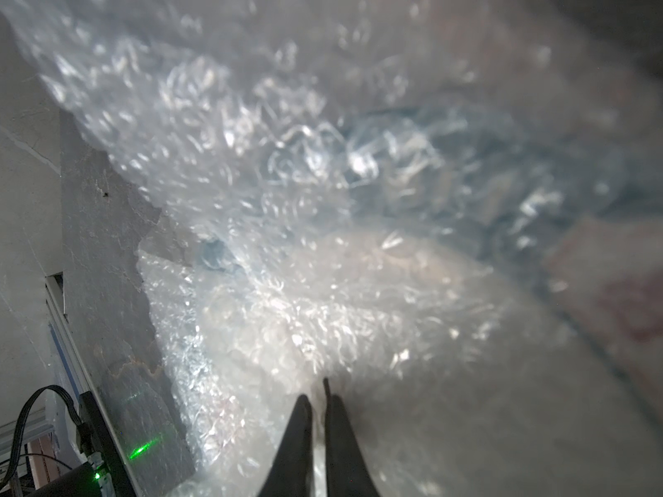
What's the straight distance from pixel (26, 375) over to pixel (174, 473) (inches)?
19.1 in
Is pixel (298, 382) more remote from the camera than pixel (26, 375)? Reply YES or NO.
NO
I'd like the distance from the camera to pixel (78, 166). I need it in inches.
10.0 in
